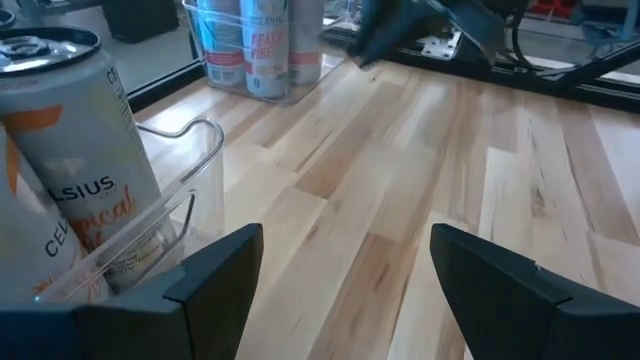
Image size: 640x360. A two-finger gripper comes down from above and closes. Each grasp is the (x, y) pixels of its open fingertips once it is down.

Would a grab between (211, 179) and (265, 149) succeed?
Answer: No

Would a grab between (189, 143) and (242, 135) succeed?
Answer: Yes

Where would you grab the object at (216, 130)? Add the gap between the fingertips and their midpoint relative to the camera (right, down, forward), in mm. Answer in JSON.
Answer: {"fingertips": [[191, 149], [234, 128]], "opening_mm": 58, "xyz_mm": [-123, -50, 367]}

